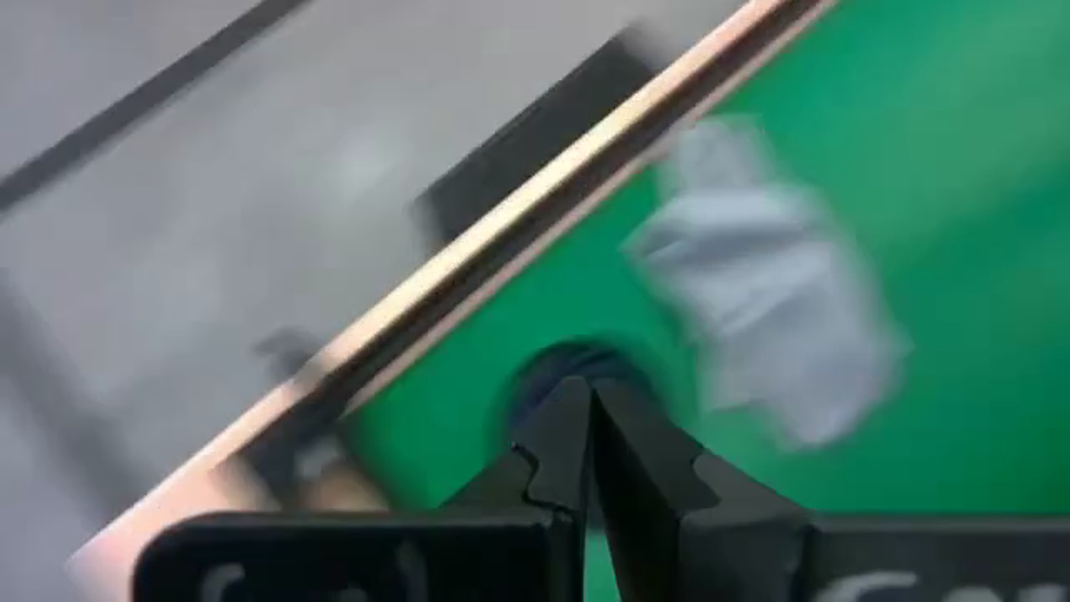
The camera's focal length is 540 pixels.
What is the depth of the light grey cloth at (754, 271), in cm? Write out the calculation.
Real span ≈ 29.5 cm
Endpoints: (685, 134), (838, 437)
Span in pixels = √((838 - 685)² + (437 - 134)²) = 339 px
Distance from the camera = focal length × real span / span in pixels = 540 × 29.5 / 339 = 47.0 cm
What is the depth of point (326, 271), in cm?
133.2
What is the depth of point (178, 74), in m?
1.488
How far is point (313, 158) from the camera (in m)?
1.422
